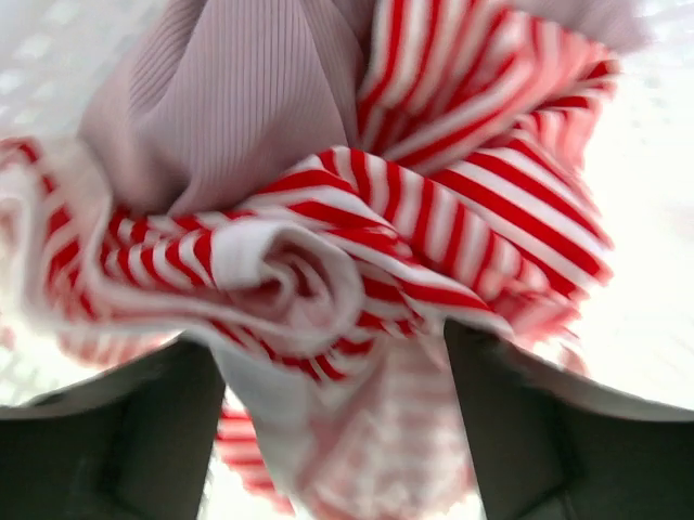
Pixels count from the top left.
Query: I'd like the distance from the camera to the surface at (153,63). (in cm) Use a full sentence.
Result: From the viewpoint of this photo, the surface at (153,63) is 10.7 cm away.
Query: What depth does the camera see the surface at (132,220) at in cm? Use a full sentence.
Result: The camera depth at the surface at (132,220) is 12.4 cm.
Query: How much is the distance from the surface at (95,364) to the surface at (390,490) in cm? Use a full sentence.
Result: A string stretched from the surface at (95,364) to the surface at (390,490) would measure 11.0 cm.
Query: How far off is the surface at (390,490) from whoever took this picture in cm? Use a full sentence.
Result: The surface at (390,490) appears at a camera distance of 14.6 cm.
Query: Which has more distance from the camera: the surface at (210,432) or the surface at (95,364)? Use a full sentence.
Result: Between the surface at (95,364) and the surface at (210,432), the more distant from the lens is the surface at (95,364).
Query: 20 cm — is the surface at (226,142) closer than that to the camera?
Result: Yep.
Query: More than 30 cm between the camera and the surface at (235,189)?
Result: Nope.
